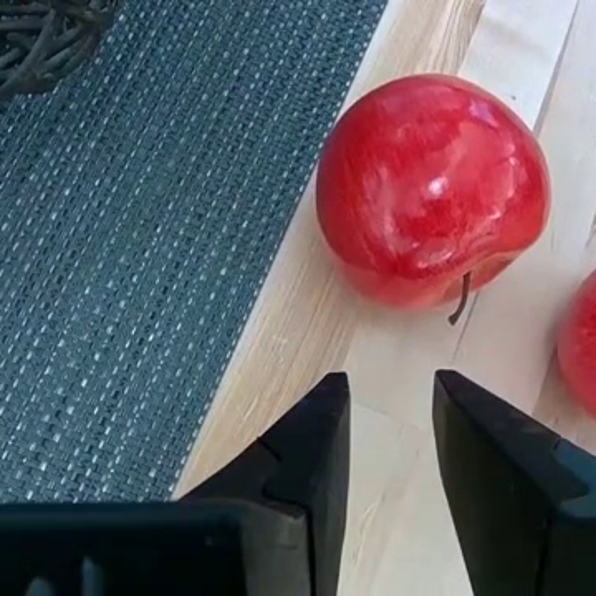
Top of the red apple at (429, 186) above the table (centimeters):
6.7
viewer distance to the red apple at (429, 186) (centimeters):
16.6
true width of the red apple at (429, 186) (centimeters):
7.7
